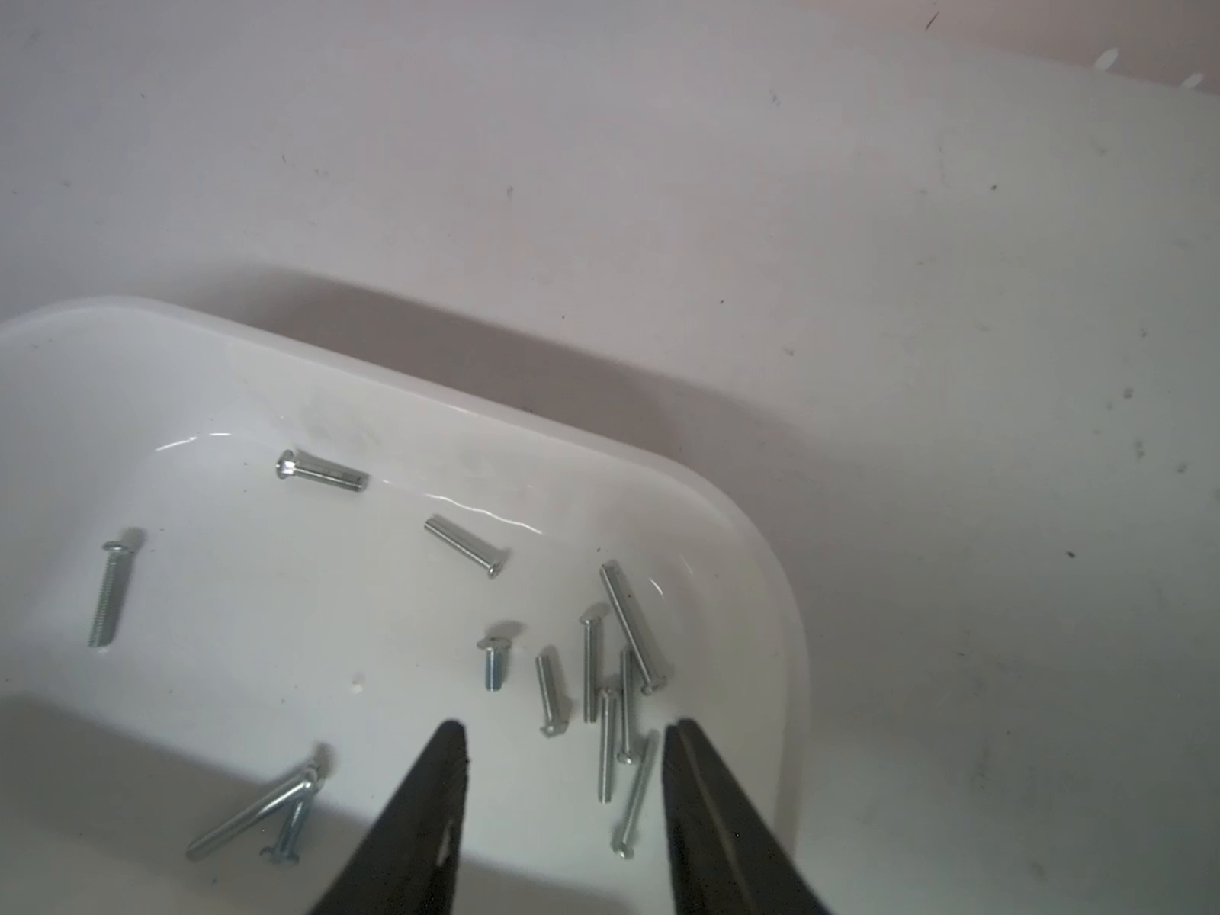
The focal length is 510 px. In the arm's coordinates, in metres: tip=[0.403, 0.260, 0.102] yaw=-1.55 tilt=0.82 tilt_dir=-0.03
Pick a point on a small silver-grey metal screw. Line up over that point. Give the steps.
Small silver-grey metal screw: at (553, 726)
Spot straight below the gripper: (549, 706)
Error right in the picture ≈ 0.002 m
Error up in the picture ≈ -0.006 m
Picture right, in the arm's axes = (cos(yaw), sin(yaw)) = (cos(-1.55), sin(-1.55)) = (0.021, -1.000)
Picture up, in the arm's axes = (-sin(yaw), cos(yaw)) = (1.000, 0.021)
Move = error right * picture right + error up * picture up = 0.002 * (0.021, -1.000) + (-0.006) * (1.000, 0.021) = (-0.006, -0.002) m
Target = tip + move = (0.403, 0.260) + (-0.006, -0.002) = (0.397, 0.258) m
Distance to move = sqrt((-0.006)^2 + (-0.002)^2) = 0.006 m
Already lined up (within 0.02 m)? 0.006 < 0.02, so yes
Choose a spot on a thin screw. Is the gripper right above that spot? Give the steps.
Thin screw: at (624, 830)
Spot straight below the gripper: (549, 706)
Error right in the picture ≈ 0.025 m
Error up in the picture ≈ -0.036 m
Picture right, in the arm's axes = (cos(yaw), sin(yaw)) = (cos(-1.55), sin(-1.55)) = (0.021, -1.000)
Picture up, in the arm's axes = (-sin(yaw), cos(yaw)) = (1.000, 0.021)
Move = error right * picture right + error up * picture up = 0.025 * (0.021, -1.000) + (-0.036) * (1.000, 0.021) = (-0.035, -0.026) m
Target = tip + move = (0.403, 0.260) + (-0.035, -0.026) = (0.368, 0.234) m
Distance to move = sqrt((-0.035)^2 + (-0.026)^2) = 0.044 m
Lined up (within 0.02 m)? 0.044 >= 0.02, so no
